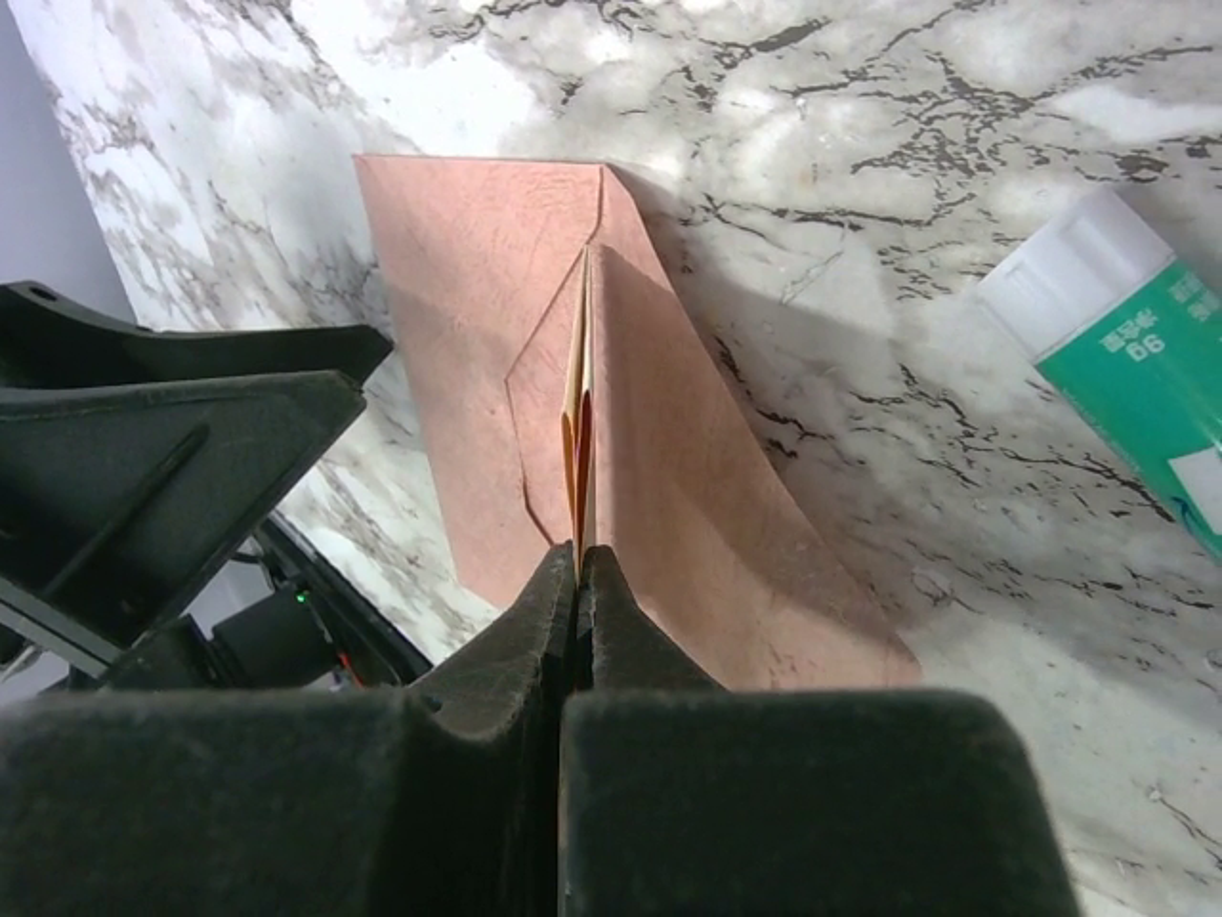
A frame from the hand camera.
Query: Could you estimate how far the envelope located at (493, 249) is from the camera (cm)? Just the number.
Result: 19
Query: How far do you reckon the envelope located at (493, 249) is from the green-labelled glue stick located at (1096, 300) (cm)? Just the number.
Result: 14
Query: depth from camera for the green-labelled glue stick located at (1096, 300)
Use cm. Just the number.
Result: 9
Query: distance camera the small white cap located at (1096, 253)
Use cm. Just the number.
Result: 8
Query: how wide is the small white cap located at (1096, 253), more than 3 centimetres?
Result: no
